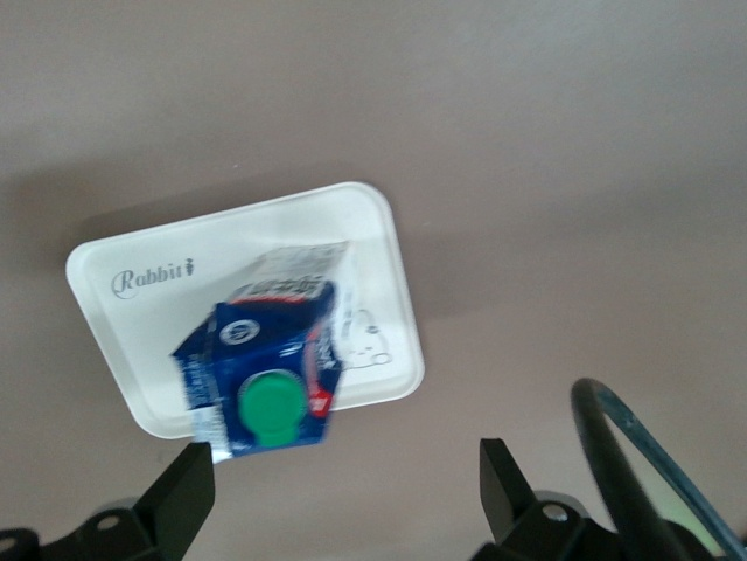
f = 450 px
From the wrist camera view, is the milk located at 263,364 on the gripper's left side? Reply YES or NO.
YES
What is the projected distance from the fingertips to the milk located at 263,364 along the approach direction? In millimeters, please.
Still 50 mm.
